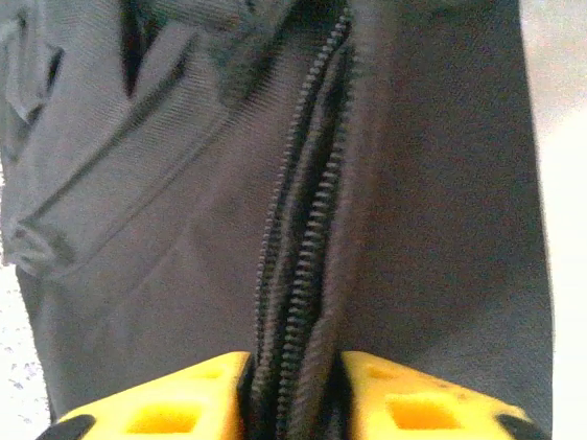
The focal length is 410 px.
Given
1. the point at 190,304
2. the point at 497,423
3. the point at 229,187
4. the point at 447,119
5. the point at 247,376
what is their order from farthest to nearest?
the point at 190,304 → the point at 229,187 → the point at 447,119 → the point at 247,376 → the point at 497,423

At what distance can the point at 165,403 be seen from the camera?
71 mm

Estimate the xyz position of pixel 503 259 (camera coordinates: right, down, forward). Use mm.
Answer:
(81, 15, 157)

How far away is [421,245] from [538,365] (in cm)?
6.7

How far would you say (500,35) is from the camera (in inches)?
5.71

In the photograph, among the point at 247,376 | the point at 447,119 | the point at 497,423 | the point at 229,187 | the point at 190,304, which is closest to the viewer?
the point at 497,423

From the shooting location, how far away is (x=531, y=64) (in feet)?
0.496

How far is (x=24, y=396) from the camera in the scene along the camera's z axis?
629 millimetres

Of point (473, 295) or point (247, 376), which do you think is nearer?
point (247, 376)

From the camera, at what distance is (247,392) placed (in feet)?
0.267

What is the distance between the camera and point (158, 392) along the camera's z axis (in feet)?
0.237

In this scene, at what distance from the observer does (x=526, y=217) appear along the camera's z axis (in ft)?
0.519

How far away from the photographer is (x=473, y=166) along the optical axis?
0.500 feet

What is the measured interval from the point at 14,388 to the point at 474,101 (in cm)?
74.2

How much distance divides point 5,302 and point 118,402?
2.237 ft

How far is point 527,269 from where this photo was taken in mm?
160

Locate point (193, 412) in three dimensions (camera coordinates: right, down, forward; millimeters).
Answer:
(-17, 33, 70)

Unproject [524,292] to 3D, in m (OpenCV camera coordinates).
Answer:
(0.090, 0.028, 0.158)

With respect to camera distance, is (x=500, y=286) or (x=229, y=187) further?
(x=229, y=187)

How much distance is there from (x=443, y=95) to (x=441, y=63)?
0.011m

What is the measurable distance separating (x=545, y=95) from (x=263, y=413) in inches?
5.83
